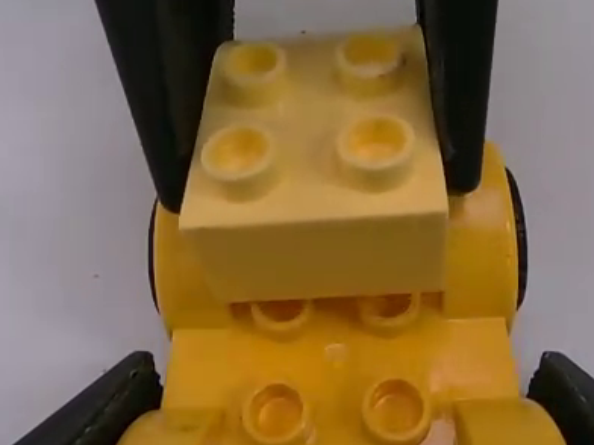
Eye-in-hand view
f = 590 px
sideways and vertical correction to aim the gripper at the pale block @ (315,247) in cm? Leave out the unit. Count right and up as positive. (-0.3, 3.0)
